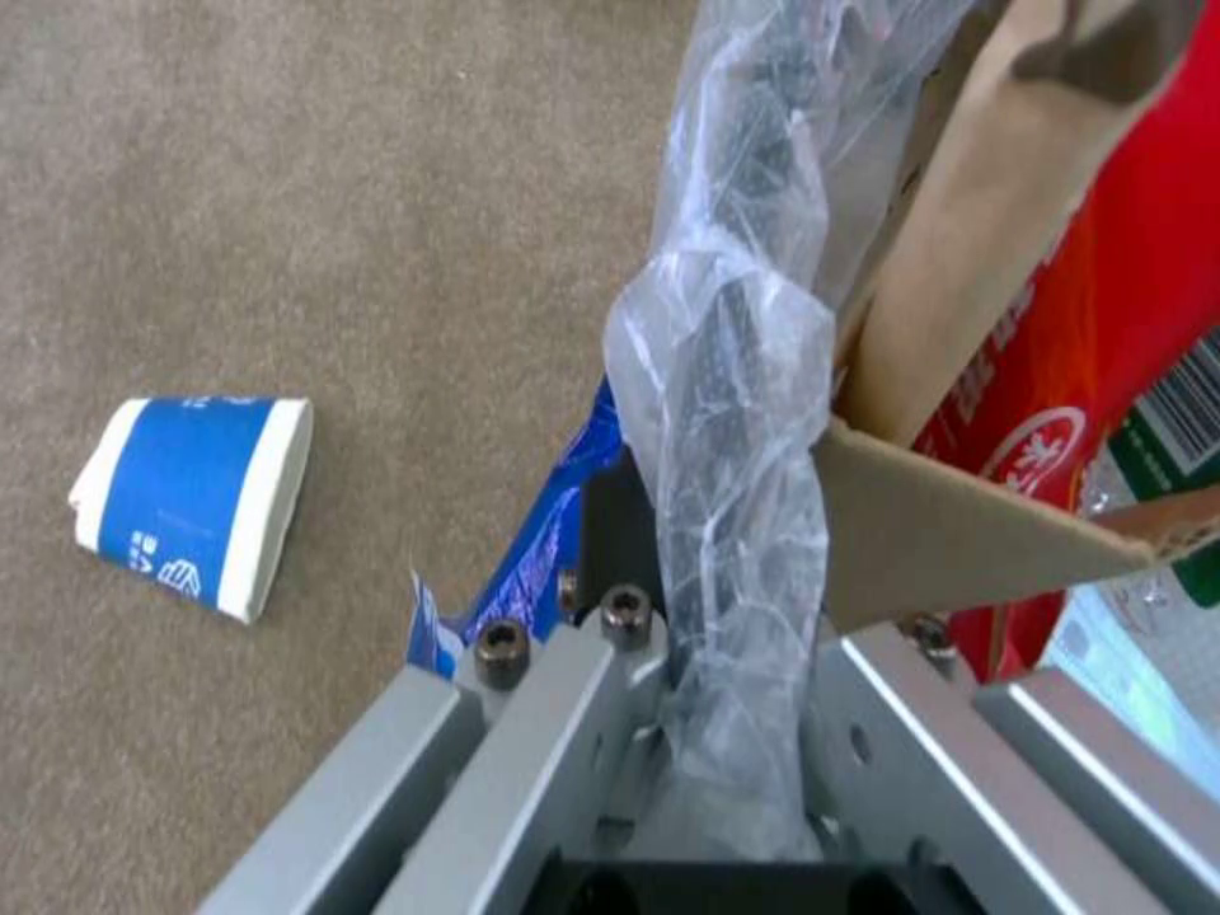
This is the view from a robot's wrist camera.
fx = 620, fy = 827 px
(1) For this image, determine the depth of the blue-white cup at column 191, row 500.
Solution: 37.1 cm
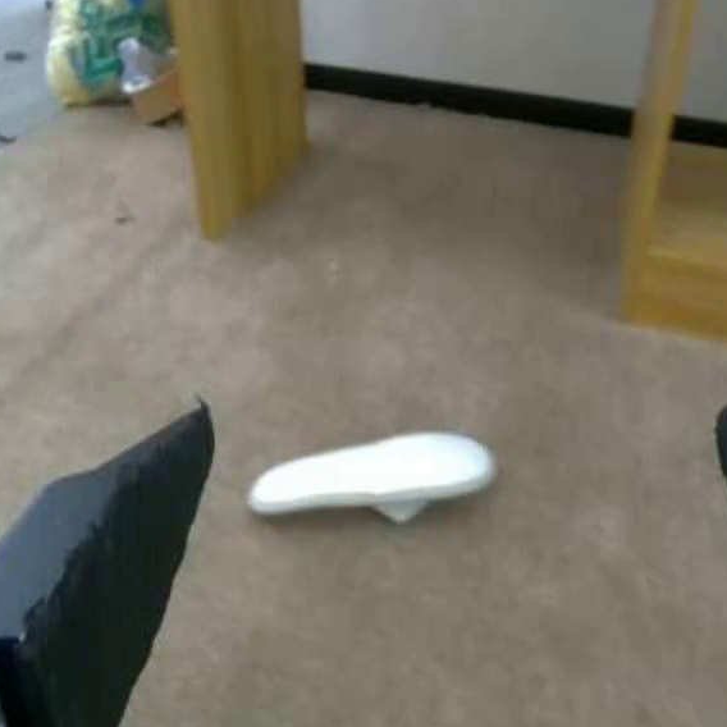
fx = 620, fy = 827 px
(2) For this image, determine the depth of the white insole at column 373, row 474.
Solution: 64.2 cm
